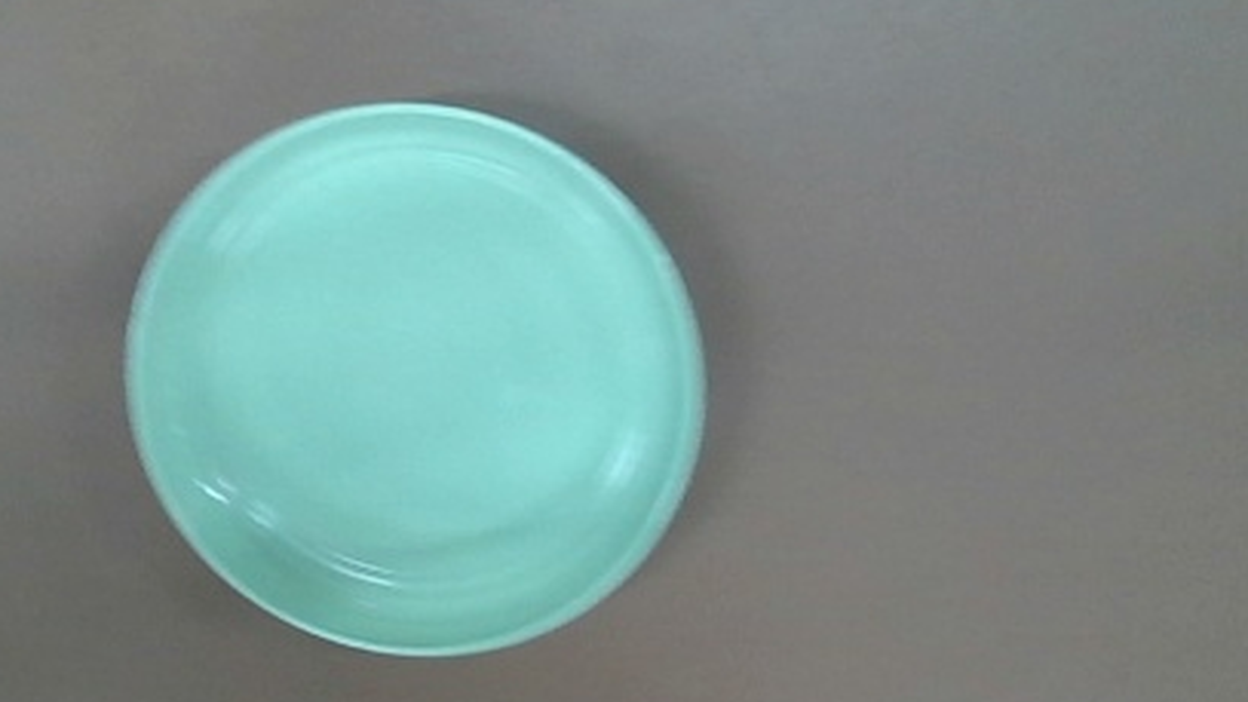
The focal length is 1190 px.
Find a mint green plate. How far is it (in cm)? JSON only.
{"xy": [418, 351], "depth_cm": 42.9}
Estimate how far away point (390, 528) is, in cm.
44.9
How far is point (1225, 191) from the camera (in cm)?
40.4
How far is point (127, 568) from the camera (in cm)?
46.3
